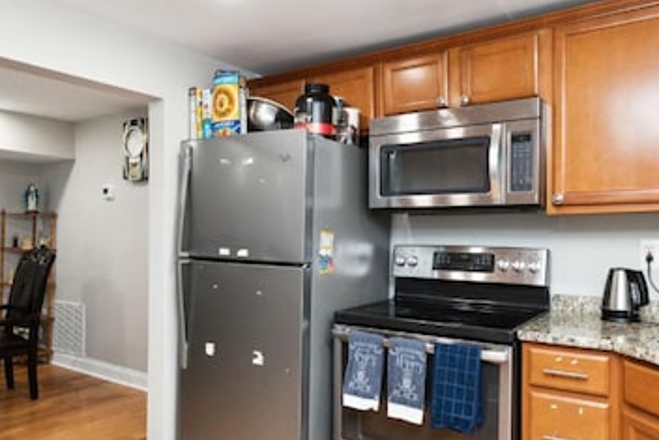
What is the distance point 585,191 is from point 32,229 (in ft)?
16.4

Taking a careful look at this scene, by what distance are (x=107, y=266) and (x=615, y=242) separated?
3.92 m

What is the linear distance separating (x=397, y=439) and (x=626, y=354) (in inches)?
36.2

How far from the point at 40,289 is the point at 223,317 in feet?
7.13

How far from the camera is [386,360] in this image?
219 cm

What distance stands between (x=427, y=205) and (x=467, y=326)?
0.61 m

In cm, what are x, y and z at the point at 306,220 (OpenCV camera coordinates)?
(-10, 0, 226)

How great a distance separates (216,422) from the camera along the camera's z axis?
2514 millimetres

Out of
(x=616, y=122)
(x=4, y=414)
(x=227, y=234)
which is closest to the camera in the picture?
(x=616, y=122)

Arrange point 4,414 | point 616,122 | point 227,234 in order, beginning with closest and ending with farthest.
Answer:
point 616,122 < point 227,234 < point 4,414

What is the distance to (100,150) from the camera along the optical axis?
4802mm

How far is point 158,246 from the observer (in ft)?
8.97

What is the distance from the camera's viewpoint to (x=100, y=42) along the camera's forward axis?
8.03 ft

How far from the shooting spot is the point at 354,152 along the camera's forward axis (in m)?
2.56

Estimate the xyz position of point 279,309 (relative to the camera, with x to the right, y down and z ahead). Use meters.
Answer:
(-0.21, 0.39, 2.31)

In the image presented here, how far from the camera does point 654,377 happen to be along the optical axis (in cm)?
164

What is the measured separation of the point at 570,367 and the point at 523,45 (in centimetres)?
128

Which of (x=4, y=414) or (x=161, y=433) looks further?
(x=4, y=414)

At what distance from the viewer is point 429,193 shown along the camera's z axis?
2.41 m

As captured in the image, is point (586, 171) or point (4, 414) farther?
point (4, 414)

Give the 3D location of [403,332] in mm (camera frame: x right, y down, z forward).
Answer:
(292, 447, 2143)

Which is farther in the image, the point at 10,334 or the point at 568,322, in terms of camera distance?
the point at 10,334

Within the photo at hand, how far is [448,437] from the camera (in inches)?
80.3
